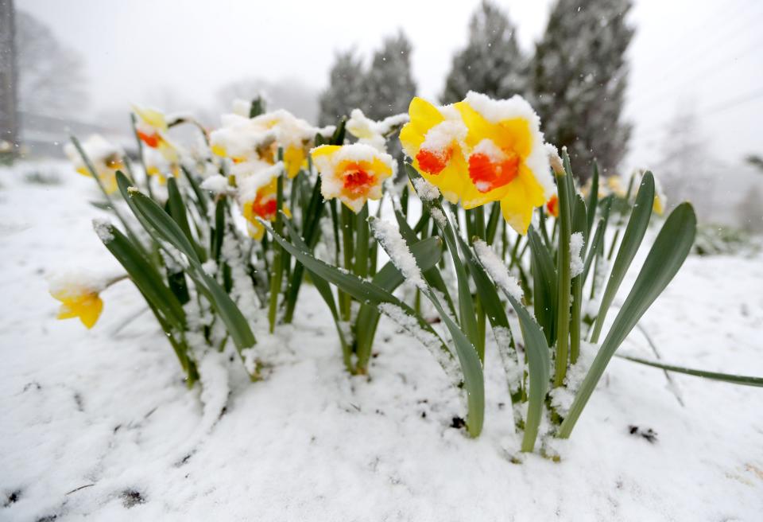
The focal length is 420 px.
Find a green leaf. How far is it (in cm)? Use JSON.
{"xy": [640, 298], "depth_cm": 34.1}
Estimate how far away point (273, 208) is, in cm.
49.6
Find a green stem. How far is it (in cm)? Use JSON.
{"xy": [562, 282], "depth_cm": 34.9}
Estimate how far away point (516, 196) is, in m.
0.293
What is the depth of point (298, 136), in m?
0.483
